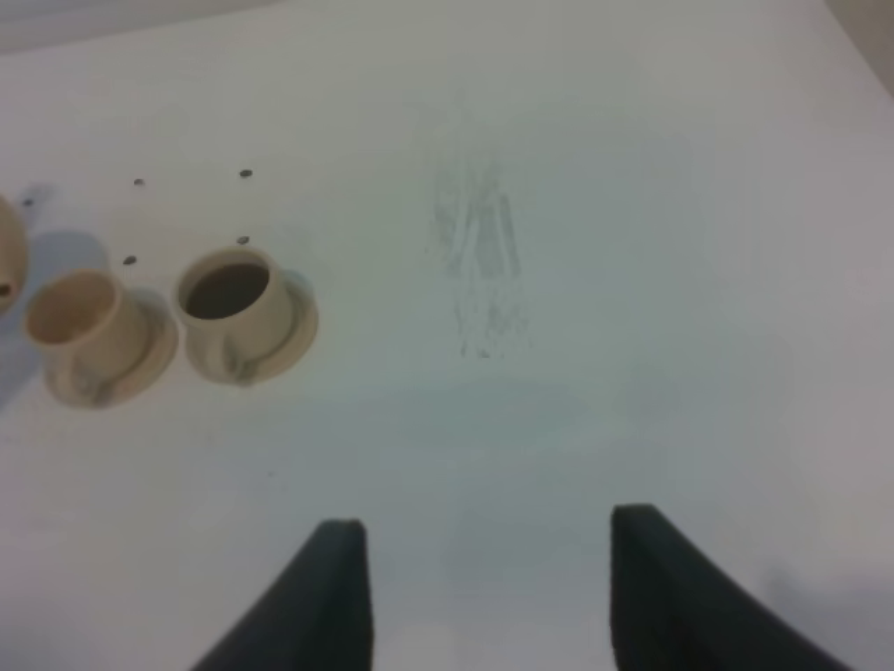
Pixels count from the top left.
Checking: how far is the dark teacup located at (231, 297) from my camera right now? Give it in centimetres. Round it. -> 47 centimetres
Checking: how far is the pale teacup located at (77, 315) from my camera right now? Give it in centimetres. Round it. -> 47 centimetres
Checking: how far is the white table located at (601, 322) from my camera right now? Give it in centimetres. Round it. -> 45 centimetres
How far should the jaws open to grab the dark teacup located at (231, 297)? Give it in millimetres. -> 59 millimetres
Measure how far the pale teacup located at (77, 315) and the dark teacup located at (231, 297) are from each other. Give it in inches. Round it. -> 3 inches
